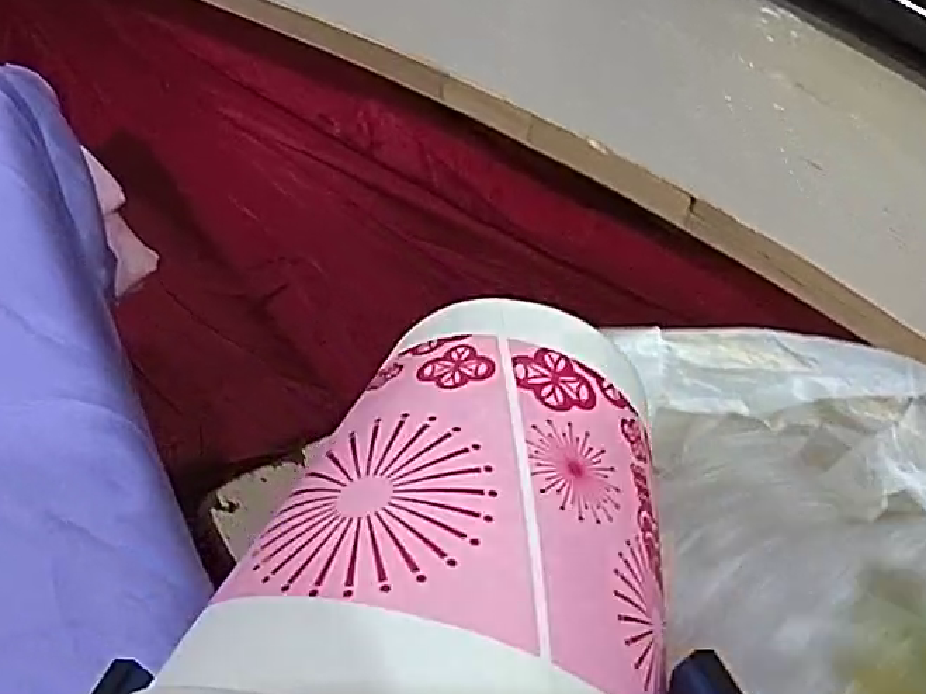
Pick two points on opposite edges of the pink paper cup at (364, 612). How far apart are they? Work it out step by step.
Physical span: about 6.3 cm
Edge pixels: (197, 620), (662, 599)
Apparent span = sqrt((662 - 197)^2 + (620 - 599)^2) = 465 px
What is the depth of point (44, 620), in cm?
23.2
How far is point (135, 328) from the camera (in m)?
0.814
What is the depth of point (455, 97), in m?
0.341
